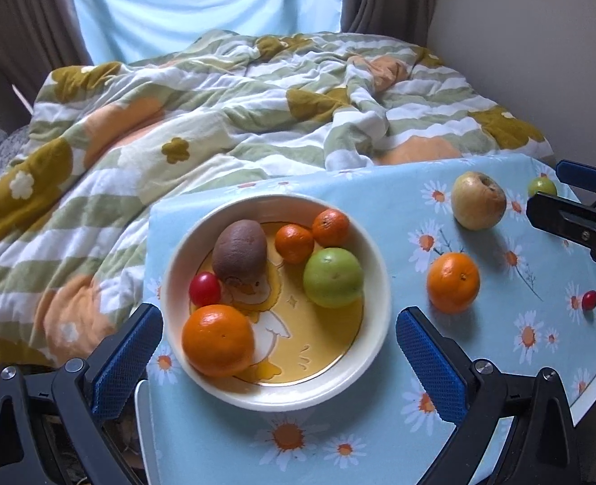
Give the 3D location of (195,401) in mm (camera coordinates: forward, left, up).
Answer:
(209, 90, -145)

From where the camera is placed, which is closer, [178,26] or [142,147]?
[142,147]

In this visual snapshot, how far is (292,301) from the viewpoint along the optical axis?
253 millimetres

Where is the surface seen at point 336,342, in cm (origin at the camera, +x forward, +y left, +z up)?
(23.3, -3.5, -8.9)

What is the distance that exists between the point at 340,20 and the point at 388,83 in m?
0.80

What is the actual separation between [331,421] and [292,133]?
608 millimetres

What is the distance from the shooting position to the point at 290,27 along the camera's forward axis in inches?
44.27

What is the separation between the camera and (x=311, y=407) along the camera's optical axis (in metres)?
0.21

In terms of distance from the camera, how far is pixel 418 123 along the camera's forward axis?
2.211 feet

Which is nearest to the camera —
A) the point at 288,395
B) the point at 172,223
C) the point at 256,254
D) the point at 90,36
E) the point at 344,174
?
the point at 288,395

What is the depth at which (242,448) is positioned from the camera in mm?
190

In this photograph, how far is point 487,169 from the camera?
1.161 ft

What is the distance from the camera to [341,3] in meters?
1.06

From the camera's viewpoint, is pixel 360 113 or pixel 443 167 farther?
pixel 360 113

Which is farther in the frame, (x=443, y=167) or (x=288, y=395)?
(x=443, y=167)

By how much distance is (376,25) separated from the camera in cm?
105.4

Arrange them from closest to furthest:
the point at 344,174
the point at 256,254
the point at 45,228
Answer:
the point at 256,254 < the point at 344,174 < the point at 45,228

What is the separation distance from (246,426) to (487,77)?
1.36 meters

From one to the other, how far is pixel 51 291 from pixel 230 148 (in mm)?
538

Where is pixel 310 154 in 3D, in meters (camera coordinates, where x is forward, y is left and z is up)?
(0.592, -0.028, 0.194)

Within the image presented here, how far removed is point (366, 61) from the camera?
770 mm

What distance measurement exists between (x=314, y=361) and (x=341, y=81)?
80.9 cm

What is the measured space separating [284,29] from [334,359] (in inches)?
59.08
